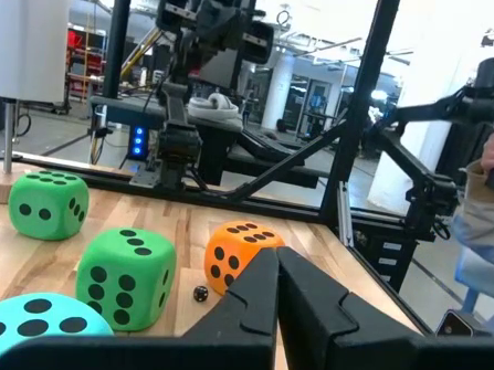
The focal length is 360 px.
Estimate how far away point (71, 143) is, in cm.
370.0
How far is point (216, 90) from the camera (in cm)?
123.6
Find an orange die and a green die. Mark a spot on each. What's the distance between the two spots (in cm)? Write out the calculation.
Orange die: at (239, 238), depth ≈ 43.9 cm
Green die: at (48, 201), depth ≈ 47.6 cm
Difference across the image ≈ 26.0 cm
Depth difference = 47.6 - 43.9 = 3.7 cm
Total distance = √(difference across the image² + depth difference²) = √(26.0² + 3.7²) = 26.3 cm
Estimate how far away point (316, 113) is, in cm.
461.9
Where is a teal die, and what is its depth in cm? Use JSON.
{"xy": [33, 315], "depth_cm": 23.7}
